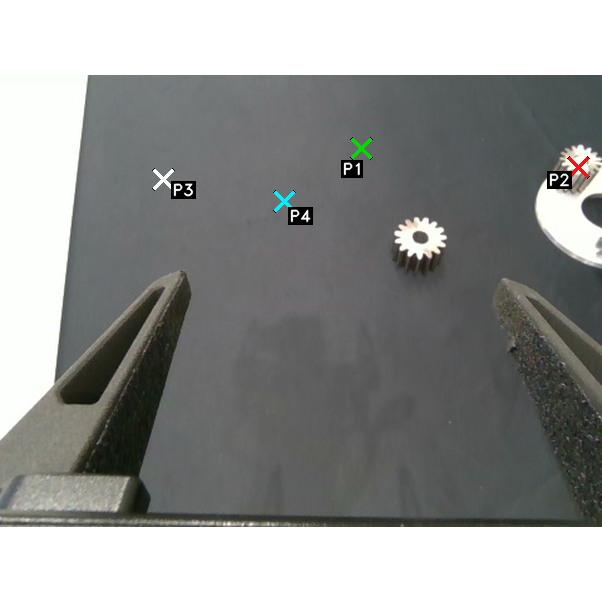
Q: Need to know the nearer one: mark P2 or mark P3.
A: mark P2
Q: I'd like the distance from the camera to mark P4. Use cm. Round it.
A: ~48 cm
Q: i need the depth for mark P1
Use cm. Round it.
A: ~51 cm
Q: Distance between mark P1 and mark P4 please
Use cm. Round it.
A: ~13 cm
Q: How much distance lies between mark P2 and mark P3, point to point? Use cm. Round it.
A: ~47 cm
